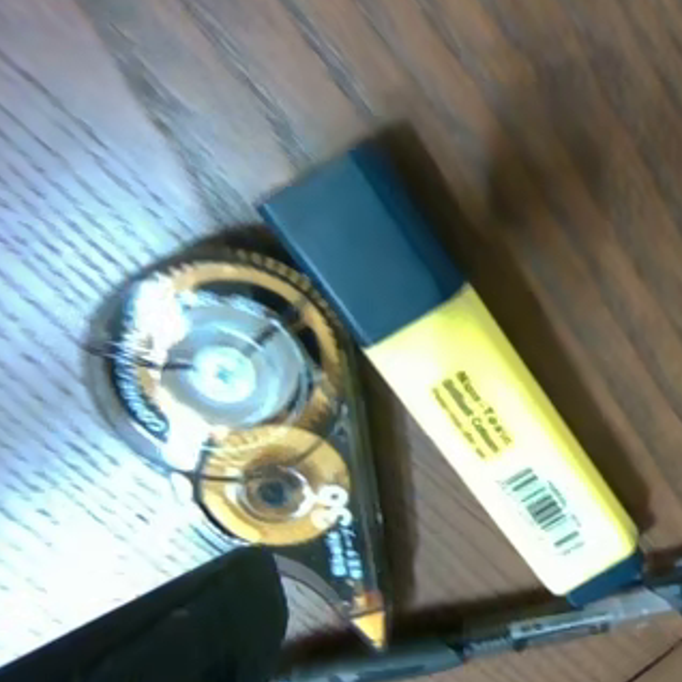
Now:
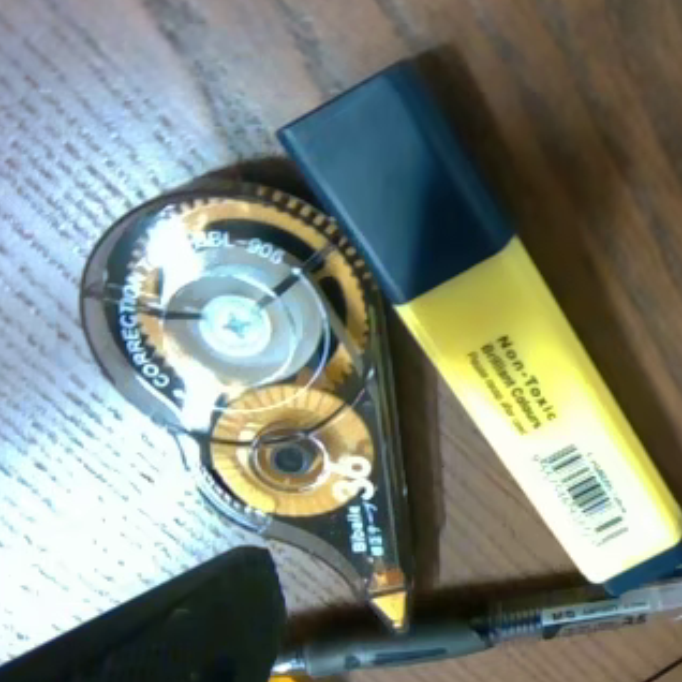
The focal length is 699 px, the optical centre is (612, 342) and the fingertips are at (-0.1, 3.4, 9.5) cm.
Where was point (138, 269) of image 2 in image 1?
[133, 327]
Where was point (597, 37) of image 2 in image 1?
[532, 111]
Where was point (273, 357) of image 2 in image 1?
[257, 400]
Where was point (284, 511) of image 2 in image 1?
[269, 541]
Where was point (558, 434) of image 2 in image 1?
[515, 458]
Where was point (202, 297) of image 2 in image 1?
[191, 349]
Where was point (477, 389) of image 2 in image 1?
[440, 420]
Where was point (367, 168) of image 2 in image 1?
[334, 231]
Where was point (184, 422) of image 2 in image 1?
[176, 462]
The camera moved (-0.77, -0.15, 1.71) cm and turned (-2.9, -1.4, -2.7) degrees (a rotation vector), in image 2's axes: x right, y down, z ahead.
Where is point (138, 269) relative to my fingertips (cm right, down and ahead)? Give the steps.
Match in image 1: (133, 327)
Lens distortion: small
With the camera's turn undone = (133, 327) rotated by (2.9, 1.4, 2.7) degrees = (158, 270)
Disparity in x = 158 - 138 = 20 px
Pixels from centre = 158 - 612 = -454 px
Depth = (focal length * move right - pixels from centre * move ahead) / disparity = (699 * (-0.77) - (-454) * 1.71) / 20 = (-538.23 - (-776.34)) / 20 = 238.11 / 20 = 11.9 cm
Right of the camera = (x - centre x) * depth / focal length = (138 - 612) * 11.9 / 699 = -8.1 cm
Down from the camera = (y - centre y) * depth / focal length = (269 - 342) * 11.9 / 699 = -1.2 cm
From the fingertips = (right, down, depth) - fingertips = (-8.1, -1.2, 11.9) - (-0.1, 3.4, 9.5) = (-8.0, -4.6, 2.4) cm
Would closing now pinch that exact spot? no
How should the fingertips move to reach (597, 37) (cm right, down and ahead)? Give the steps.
Match in image 1: (532, 111)
Lens distortion: small
With the camera's turn undone = (532, 111) rotated by (2.9, 1.4, 2.7) degrees = (560, 68)
Disparity in x = 560 - 597 = -37 px
Pixels from centre = 560 - 612 = -52 px
Depth = (focal length * move right - pixels from centre * move ahead) / disparity = (699 * (-0.77) - (-52) * 1.71) / (-37) = (-538.23 - (-88.92)) / (-37) = -449.31 / (-37) = 12.1 cm
Right of the camera = (x - centre x) * depth / focal length = (597 - 612) * 12.1 / 699 = -0.3 cm
Down from the camera = (y - centre y) * depth / focal length = (37 - 342) * 12.1 / 699 = -5.3 cm
From the fingertips = (right, down, depth) - fingertips = (-0.3, -5.3, 12.1) - (-0.1, 3.4, 9.5) = (-0.2, -8.7, 2.6) cm
Would closing now pinch that exact spot? no
